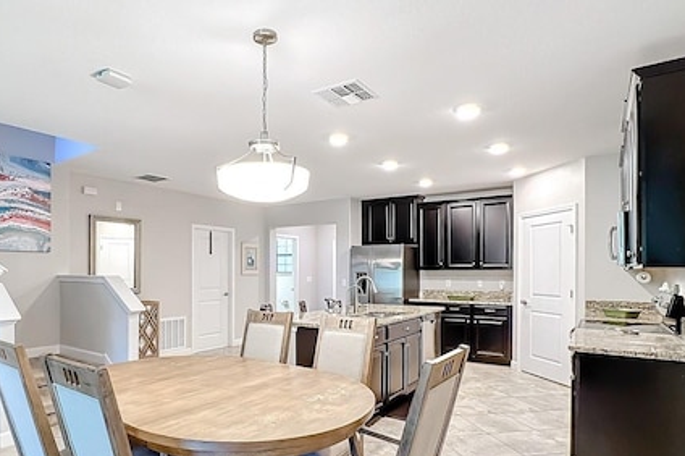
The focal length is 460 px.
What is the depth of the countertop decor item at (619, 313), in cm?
386.3
